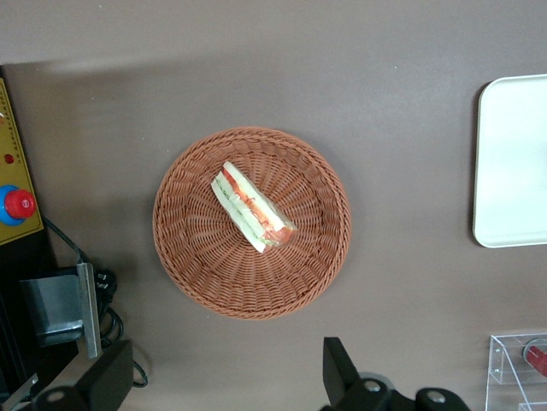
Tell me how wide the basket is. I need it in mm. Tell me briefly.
The width of the basket is 293mm.

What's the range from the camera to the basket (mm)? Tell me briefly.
By my estimate, the basket is 544mm from the camera.

